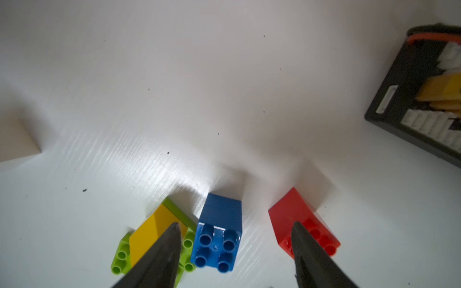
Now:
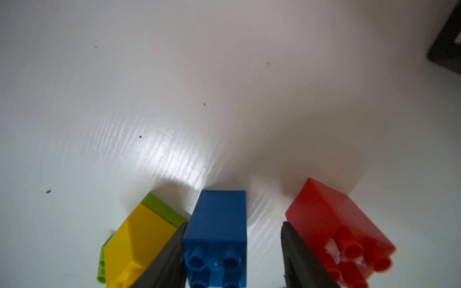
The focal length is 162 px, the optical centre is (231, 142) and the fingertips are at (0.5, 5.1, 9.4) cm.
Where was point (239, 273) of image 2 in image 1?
[231, 256]
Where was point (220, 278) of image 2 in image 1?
[216, 258]
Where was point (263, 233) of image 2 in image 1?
[254, 237]
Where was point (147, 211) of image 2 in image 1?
[166, 210]
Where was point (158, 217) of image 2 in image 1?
[174, 216]
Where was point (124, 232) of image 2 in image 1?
[150, 224]
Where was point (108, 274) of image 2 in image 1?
[130, 260]
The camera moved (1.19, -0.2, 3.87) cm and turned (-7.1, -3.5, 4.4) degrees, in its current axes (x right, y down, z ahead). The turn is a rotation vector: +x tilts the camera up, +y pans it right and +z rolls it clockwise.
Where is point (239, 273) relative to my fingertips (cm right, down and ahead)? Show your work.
Match in image 1: (231, 256)
Lens distortion: small
Corrected for the turn = (231, 256) rotated by (7.1, 3.5, -4.4) degrees = (248, 228)
Disparity in y = 228 - 273 = -45 px
Pixels from centre = 228 - 142 = 86 px
Depth = (focal length × move down - pixels from centre × move ahead) / disparity = (162 × (-0.2) - 86 × 3.87) / (-45) = (-32.4 - 332.82) / (-45) = -365.22 / (-45) = 8.1 cm
Right of the camera ≈ 0.4 cm
Down from the camera ≈ 6.1 cm
Offset = (right, down, depth) - fingertips = (0.4, 6.1, 8.1) - (0.5, 5.1, 9.4) = (-0.1, 1.0, -1.3) cm
Between the fingers? yes
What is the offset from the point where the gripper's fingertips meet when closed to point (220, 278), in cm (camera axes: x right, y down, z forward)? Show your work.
Match in image 1: (216, 258)
Lens distortion: small
Corrected for the turn = (216, 258) rotated by (7.1, 3.5, -4.4) degrees = (234, 230)
Disparity in y = 230 - 278 = -48 px
Pixels from centre = 230 - 142 = 88 px
Depth = (focal length × move down - pixels from centre × move ahead) / disparity = (162 × (-0.2) - 88 × 3.87) / (-48) = (-32.4 - 340.56) / (-48) = -372.96 / (-48) = 7.8 cm
Right of the camera ≈ -0.6 cm
Down from the camera ≈ 6.1 cm
Offset = (right, down, depth) - fingertips = (-0.6, 6.1, 7.8) - (0.5, 5.1, 9.4) = (-1.1, 1.0, -1.6) cm
Between the fingers? yes
